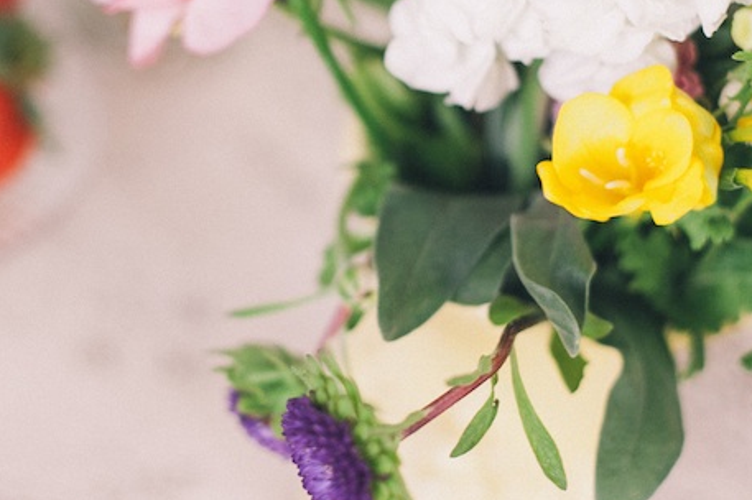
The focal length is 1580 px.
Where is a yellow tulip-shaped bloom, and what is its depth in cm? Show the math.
Pixel: (634, 152)
Edge pixels: (537, 166), (718, 138)
Apparent span = √((718 − 537)² + (166 − 138)²) = 183 px
True span ≈ 3.7 cm
Depth = focal length × true span ÷ apparent span = 1580 × 3.7 ÷ 183 = 31.9 cm
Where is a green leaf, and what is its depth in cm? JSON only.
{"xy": [637, 415], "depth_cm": 36.8}
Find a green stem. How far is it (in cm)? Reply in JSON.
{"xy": [313, 23], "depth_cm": 36.5}
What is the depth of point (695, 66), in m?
0.37
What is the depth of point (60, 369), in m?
0.55
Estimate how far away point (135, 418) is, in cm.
53.8
